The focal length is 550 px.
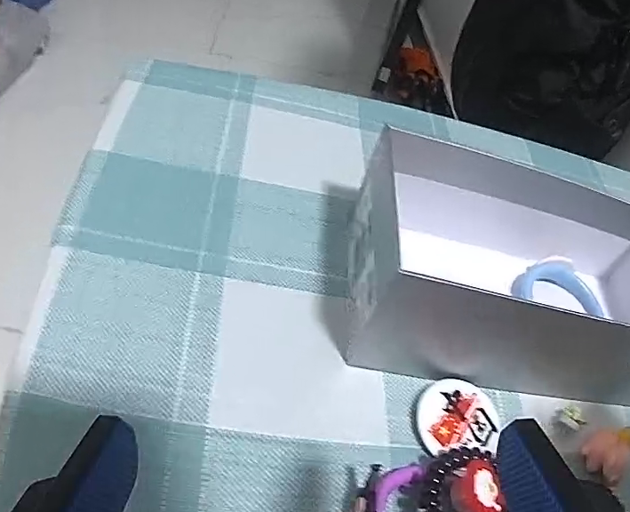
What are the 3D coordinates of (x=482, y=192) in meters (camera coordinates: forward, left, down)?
(0.283, -0.089, -0.035)

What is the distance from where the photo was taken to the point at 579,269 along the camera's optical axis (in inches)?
12.46

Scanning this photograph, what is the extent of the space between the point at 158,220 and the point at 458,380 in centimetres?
16.2

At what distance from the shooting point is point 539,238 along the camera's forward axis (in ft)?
0.991

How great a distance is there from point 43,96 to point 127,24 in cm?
36.5

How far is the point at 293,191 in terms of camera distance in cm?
30.2

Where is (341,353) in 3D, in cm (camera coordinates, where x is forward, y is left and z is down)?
(24.0, -1.2, 4.3)

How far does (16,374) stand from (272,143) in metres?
0.200

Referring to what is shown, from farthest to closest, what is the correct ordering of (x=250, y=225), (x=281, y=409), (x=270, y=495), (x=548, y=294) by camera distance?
(x=548, y=294), (x=250, y=225), (x=281, y=409), (x=270, y=495)

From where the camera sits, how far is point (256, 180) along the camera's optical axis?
11.80 inches

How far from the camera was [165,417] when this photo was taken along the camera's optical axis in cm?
19.7

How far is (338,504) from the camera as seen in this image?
19.2cm

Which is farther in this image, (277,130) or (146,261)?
(277,130)

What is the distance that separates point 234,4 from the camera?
140.2cm

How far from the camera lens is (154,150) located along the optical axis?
0.294 m

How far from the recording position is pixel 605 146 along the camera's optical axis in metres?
0.543

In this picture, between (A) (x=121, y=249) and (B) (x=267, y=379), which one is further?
(A) (x=121, y=249)

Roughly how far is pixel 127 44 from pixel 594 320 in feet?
3.951

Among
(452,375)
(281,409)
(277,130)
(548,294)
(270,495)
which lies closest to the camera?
(270,495)

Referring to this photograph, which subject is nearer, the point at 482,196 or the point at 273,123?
the point at 482,196

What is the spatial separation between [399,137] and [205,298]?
0.391 feet

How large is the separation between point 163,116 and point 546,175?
0.732 feet

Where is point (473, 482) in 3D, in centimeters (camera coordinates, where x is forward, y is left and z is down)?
(18.0, -5.7, 8.1)
